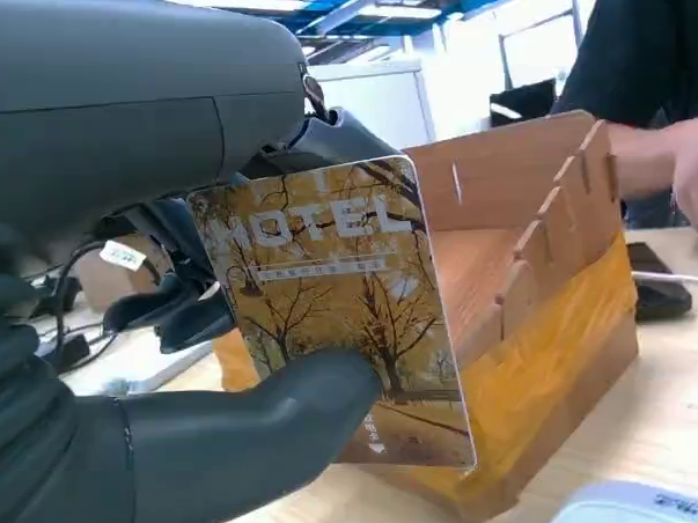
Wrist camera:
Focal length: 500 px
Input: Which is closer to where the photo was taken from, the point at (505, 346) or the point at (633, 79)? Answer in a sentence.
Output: In the depth comparison of the point at (505, 346) and the point at (633, 79), the closer one is the point at (505, 346).
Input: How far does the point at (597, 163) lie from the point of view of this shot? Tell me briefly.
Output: From the lens, the point at (597, 163) is about 236mm away.
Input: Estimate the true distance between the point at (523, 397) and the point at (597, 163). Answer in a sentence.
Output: The point at (523, 397) and the point at (597, 163) sit about 121mm from each other.
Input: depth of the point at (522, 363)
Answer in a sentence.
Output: The distance from the camera to the point at (522, 363) is 198mm.
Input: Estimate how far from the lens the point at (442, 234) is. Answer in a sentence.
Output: The estimated depth of the point at (442, 234) from the camera is 357mm.
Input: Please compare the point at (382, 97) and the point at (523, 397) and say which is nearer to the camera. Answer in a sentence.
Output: Comparing the point at (382, 97) and the point at (523, 397), the smaller distance from the camera belongs to the point at (523, 397).
